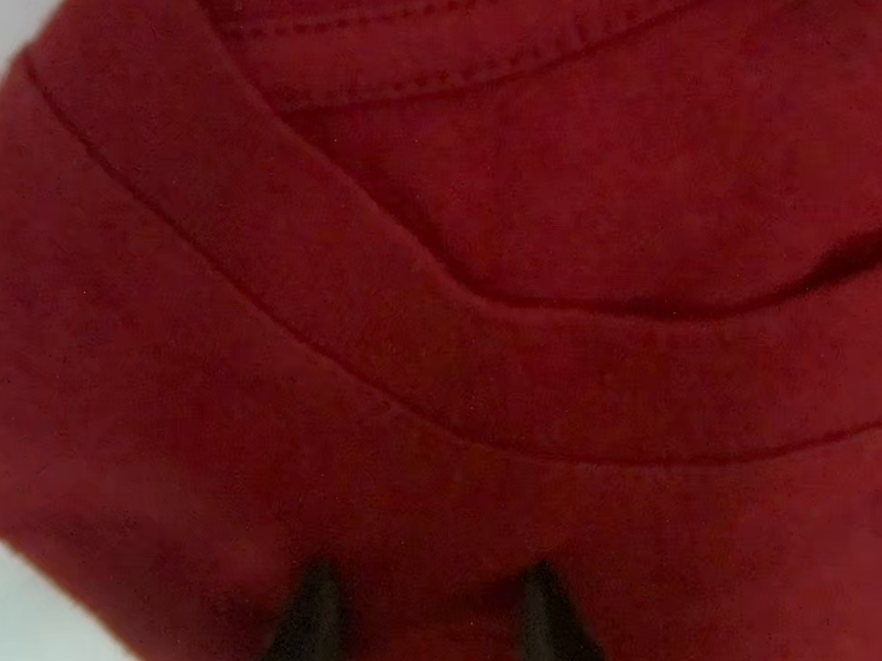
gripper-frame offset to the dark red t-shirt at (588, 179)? Right 0.8 inches, then up 2.3 inches, then forward 0.5 inches
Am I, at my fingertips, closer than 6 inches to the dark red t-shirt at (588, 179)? Yes
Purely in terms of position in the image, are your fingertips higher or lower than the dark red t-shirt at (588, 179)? Lower
